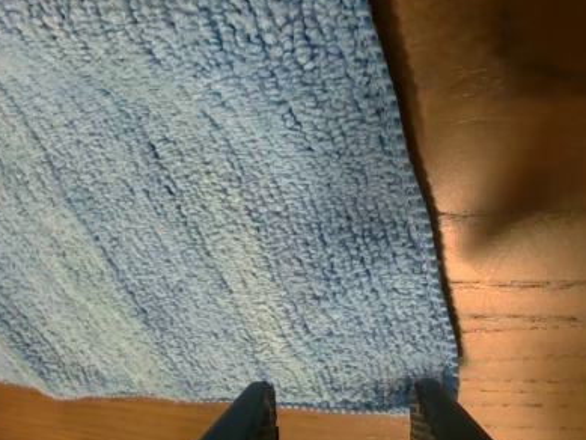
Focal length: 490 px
I'd like the distance from the camera to point column 6, row 329.
Options: 389 millimeters | 109 millimeters | 206 millimeters

206 millimeters

What's the range from the camera to point column 50, row 372?
Options: 395 millimeters | 209 millimeters

209 millimeters

Depth check: is point column 113, row 136 in front of point column 512, row 171 from the camera's point of view?
Options: Yes | No

No

Please determine whether point column 552, row 294 is closer to the camera than point column 247, row 305.
Options: Yes | No

Yes

How far does point column 478, row 330 lie from the point of view of this shot?
Options: 327 millimeters | 112 millimeters | 557 millimeters | 192 millimeters

112 millimeters

What distance separates point column 478, row 330 from point column 113, row 136?
Options: 102 millimeters | 148 millimeters | 70 millimeters | 214 millimeters

102 millimeters

Taking depth into account, what's the distance between point column 6, row 329 and point column 512, row 171?
Options: 202 millimeters | 93 millimeters

202 millimeters

